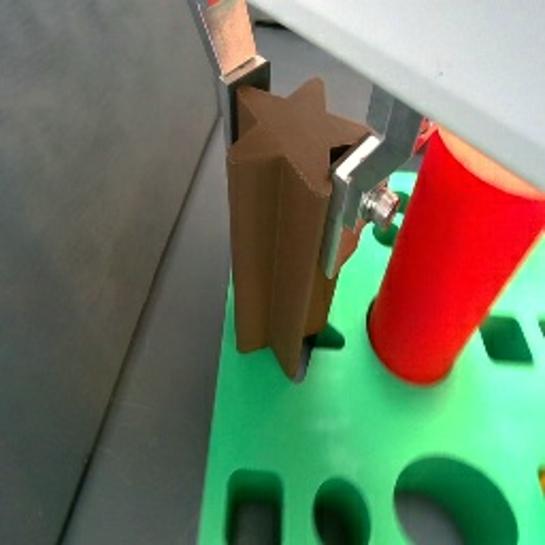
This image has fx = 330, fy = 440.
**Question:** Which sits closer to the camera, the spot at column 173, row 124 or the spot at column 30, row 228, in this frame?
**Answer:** The spot at column 30, row 228, I think.

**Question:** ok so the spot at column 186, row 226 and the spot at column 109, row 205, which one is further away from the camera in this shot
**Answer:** the spot at column 186, row 226

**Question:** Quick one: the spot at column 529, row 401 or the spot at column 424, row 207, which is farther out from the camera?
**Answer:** Farther: the spot at column 529, row 401

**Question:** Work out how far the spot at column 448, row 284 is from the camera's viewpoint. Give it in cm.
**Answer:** Roughly 13.9 cm.

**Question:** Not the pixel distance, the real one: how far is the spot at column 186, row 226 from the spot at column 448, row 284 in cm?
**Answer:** 23.2 cm

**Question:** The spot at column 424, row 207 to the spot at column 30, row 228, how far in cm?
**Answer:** I get 22.4 cm.

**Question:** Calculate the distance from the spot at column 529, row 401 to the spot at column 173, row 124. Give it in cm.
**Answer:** Approximately 32.5 cm.

